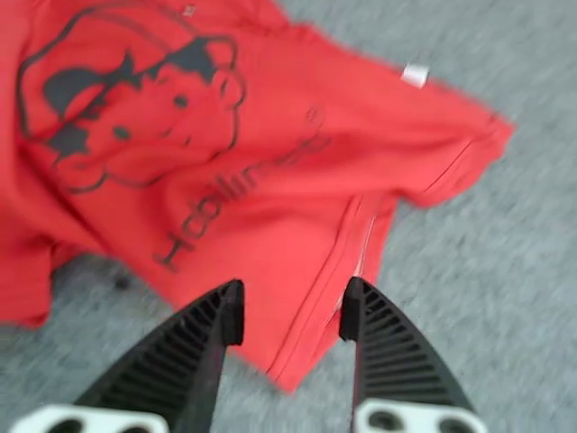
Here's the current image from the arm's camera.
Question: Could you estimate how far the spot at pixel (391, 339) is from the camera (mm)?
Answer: 98 millimetres

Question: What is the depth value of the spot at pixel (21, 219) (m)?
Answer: 0.188 metres

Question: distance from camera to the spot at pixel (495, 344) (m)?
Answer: 0.245 metres

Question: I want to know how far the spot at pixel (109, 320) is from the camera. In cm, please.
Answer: 21.4 centimetres

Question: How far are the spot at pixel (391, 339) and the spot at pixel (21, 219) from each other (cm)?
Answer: 17.6 centimetres

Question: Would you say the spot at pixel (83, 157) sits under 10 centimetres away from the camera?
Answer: no

